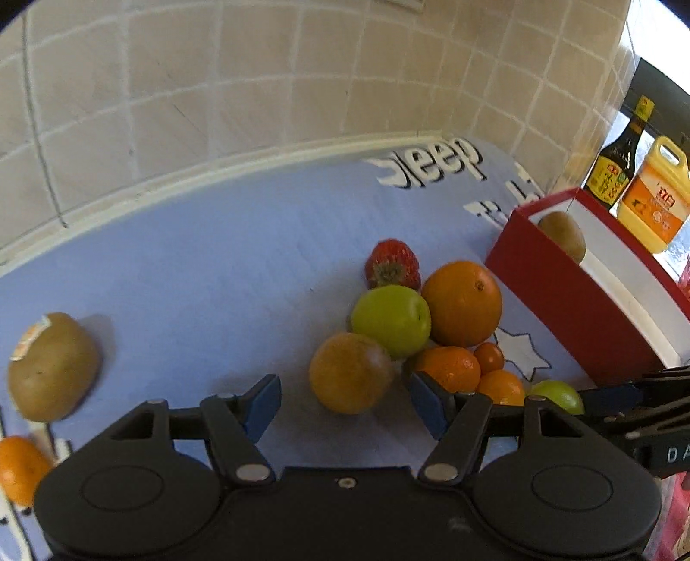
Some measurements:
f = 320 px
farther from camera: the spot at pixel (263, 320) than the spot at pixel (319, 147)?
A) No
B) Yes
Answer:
A
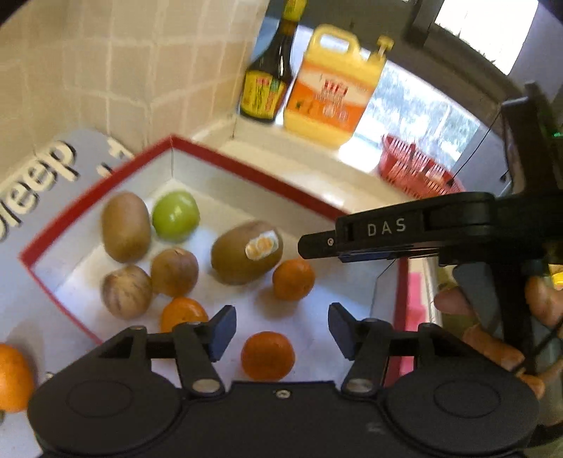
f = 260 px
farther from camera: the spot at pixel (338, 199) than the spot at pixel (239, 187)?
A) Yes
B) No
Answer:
A
